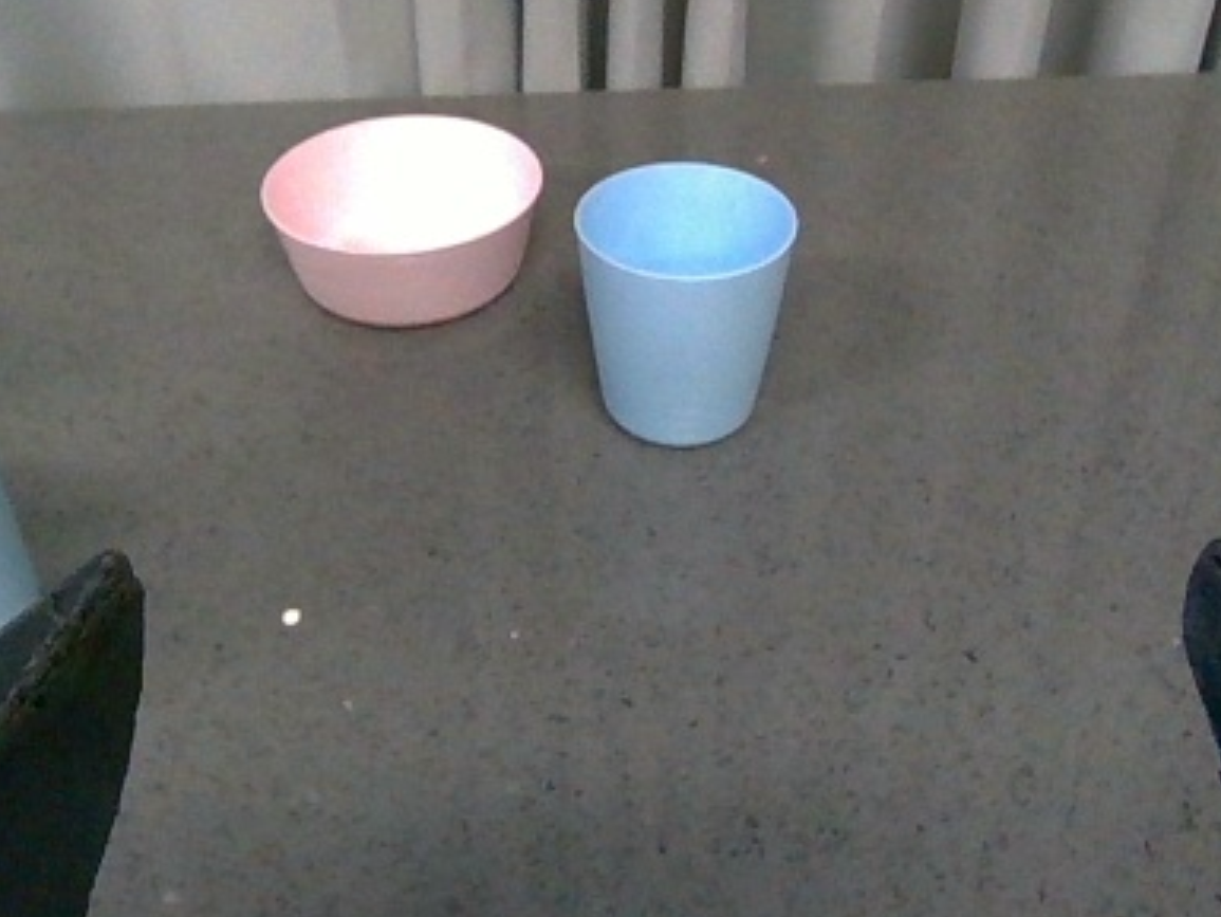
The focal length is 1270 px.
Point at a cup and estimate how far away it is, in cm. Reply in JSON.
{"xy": [686, 242], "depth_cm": 46.9}
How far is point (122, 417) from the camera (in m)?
0.477
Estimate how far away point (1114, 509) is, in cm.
42.4
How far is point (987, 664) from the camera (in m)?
0.371
